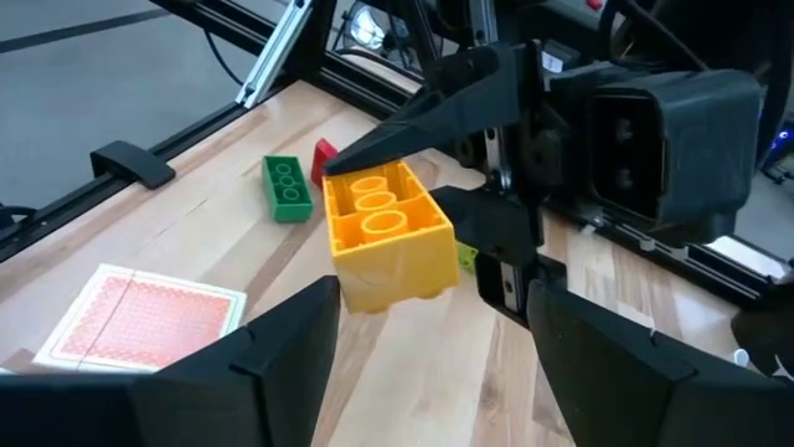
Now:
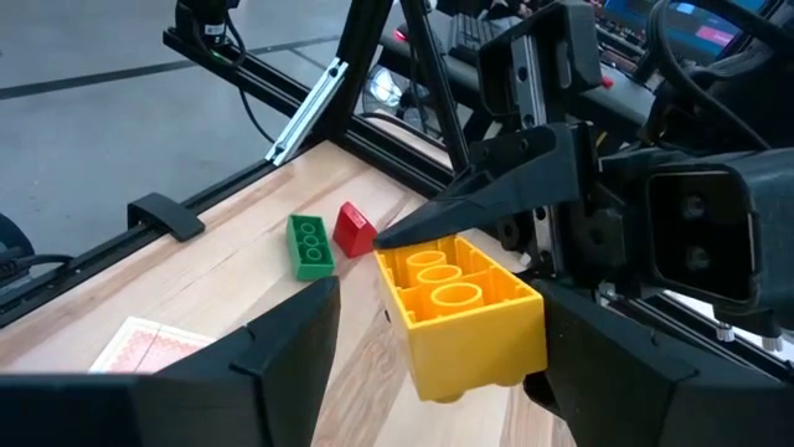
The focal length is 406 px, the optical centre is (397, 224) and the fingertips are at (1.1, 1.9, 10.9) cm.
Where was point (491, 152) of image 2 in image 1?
[444, 71]
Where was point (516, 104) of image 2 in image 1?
[470, 19]
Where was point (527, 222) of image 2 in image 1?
[481, 142]
